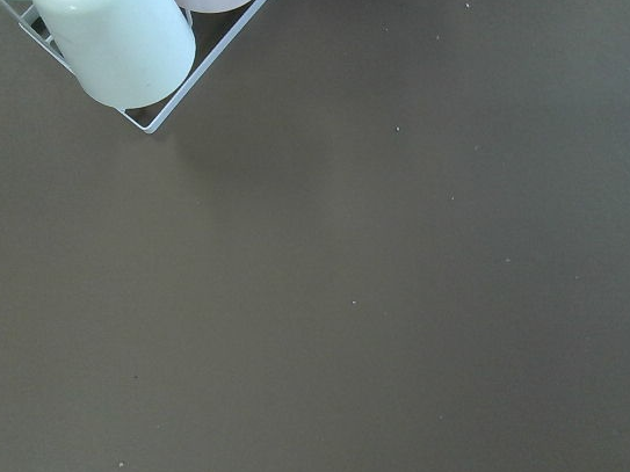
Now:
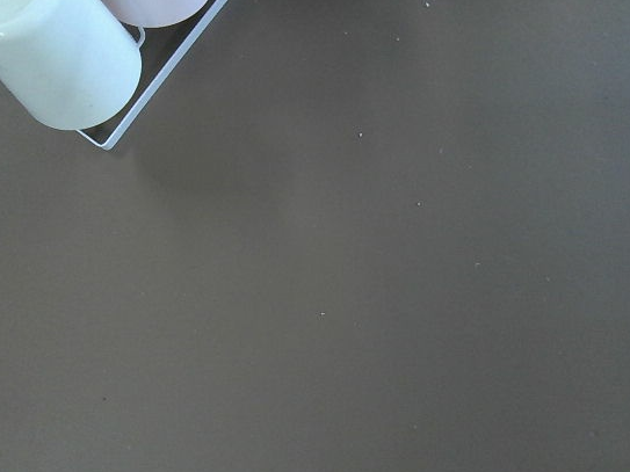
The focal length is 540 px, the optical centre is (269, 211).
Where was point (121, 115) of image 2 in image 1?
[167, 99]
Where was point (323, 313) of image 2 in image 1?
[354, 302]
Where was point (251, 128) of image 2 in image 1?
[290, 118]
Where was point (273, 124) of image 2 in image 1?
[312, 115]
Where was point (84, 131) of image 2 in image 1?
[127, 113]
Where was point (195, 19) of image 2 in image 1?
[245, 7]
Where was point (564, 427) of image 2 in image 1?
[587, 424]
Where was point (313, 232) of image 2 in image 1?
[348, 222]
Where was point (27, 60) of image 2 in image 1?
[95, 36]
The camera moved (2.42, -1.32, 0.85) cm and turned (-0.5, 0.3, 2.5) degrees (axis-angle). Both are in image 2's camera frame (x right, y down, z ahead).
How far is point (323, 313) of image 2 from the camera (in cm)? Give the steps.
Match in image 1: (354, 302)
Lens distortion: small
With the camera's turn undone = (354, 302) rotated by (0.5, -0.3, -2.5) degrees = (355, 293)
Shift in x = 355 - 323 = 32 px
Pixels from centre = 355 - 269 = 86 px
Depth = (focal length · move right - pixels from centre · move ahead) / shift = (540 · 2.42 - 86 · 0.85) / 32 = (1306.8 - 73.1) / 32 = 1233.7 / 32 = 38.6 cm
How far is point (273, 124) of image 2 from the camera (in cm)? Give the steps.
Match in image 1: (312, 115)
Lens distortion: small
With the camera's turn undone = (312, 115) rotated by (0.5, -0.3, -2.5) degrees = (305, 108)
Shift in x = 305 - 273 = 32 px
Pixels from centre = 305 - 269 = 36 px
Depth = (focal length · move right - pixels from centre · move ahead) / shift = (540 · 2.42 - 36 · 0.85) / 32 = (1306.8 - 30.6) / 32 = 1276.2 / 32 = 39.9 cm
